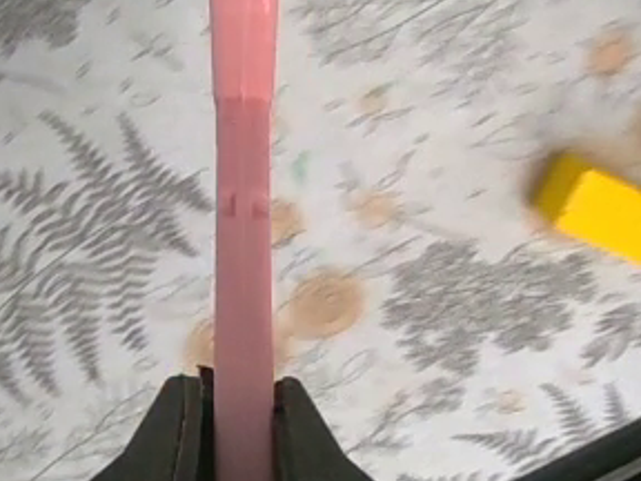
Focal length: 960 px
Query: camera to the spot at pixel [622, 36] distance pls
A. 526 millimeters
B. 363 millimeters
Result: B. 363 millimeters
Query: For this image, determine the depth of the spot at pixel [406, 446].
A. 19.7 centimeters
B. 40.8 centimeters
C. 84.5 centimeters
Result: B. 40.8 centimeters
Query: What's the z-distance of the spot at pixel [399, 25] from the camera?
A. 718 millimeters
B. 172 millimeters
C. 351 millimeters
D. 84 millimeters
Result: C. 351 millimeters
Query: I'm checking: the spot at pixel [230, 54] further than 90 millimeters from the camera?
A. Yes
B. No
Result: A. Yes
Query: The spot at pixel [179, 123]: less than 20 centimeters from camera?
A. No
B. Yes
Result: A. No
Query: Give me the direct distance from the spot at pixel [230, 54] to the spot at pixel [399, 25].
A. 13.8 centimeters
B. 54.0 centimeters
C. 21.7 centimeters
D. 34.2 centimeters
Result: C. 21.7 centimeters
